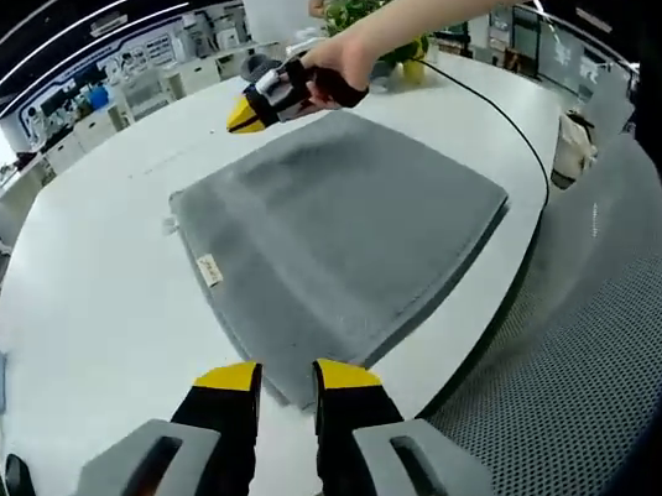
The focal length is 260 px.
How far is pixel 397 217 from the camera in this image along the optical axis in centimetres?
28.3

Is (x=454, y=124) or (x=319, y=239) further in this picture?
(x=454, y=124)

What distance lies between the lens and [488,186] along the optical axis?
31.7 centimetres

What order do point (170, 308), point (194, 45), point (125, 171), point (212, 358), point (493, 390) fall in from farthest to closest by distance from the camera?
point (194, 45) > point (125, 171) > point (170, 308) > point (212, 358) > point (493, 390)

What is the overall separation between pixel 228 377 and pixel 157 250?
0.27 metres

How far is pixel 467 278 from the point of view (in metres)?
0.23

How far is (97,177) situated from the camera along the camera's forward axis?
46.1 cm

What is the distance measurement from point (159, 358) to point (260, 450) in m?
0.13

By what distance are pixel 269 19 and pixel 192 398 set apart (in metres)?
3.78

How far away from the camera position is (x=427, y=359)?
0.613 feet

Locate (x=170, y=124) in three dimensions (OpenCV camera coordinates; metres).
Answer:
(-0.460, -0.367, 0.599)

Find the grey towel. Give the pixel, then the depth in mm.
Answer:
(342,239), 267 mm

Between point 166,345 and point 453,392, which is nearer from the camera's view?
point 453,392

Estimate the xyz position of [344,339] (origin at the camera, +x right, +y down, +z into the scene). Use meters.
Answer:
(0.012, 0.073, 0.201)

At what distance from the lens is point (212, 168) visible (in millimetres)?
386

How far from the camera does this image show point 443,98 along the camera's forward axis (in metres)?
0.56

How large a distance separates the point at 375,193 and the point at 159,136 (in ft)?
1.99

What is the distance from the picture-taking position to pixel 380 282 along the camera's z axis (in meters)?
0.23
